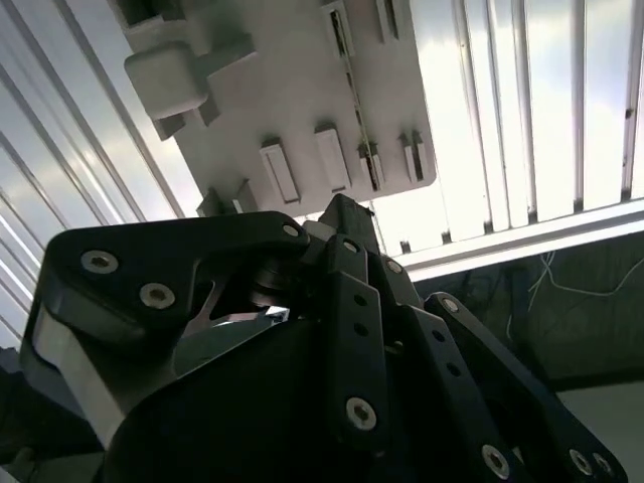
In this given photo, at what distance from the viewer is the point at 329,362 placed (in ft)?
0.241

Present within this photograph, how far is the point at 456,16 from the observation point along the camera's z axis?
0.940 ft

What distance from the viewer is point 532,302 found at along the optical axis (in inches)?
55.40

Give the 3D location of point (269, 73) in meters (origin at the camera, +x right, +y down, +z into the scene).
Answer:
(-0.039, -0.127, 0.306)

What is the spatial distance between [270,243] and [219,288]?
0.058 ft

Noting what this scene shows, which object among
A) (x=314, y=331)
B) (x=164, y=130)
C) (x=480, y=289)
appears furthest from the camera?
(x=480, y=289)

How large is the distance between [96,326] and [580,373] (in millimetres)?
1939

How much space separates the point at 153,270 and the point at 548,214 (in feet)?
1.237

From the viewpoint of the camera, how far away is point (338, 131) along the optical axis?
0.326 meters

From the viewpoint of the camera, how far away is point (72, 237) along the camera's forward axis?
3.02 inches

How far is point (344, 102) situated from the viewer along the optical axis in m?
0.314

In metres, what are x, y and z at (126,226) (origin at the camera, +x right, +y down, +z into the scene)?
(-0.042, -0.002, 0.085)

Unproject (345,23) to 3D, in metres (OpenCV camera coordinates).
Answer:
(0.017, -0.145, 0.267)

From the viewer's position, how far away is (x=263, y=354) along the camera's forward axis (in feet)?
0.254

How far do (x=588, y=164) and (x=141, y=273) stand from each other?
38.0 cm

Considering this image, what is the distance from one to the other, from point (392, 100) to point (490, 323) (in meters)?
1.354

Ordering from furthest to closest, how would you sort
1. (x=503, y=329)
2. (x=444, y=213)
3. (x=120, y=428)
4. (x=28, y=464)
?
(x=28, y=464) → (x=503, y=329) → (x=444, y=213) → (x=120, y=428)

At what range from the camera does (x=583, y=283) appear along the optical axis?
136.1cm

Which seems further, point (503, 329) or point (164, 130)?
point (503, 329)

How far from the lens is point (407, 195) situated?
0.364 metres

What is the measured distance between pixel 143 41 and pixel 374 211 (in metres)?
0.235

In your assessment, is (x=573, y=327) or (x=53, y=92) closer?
(x=53, y=92)

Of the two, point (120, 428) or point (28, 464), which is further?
point (28, 464)
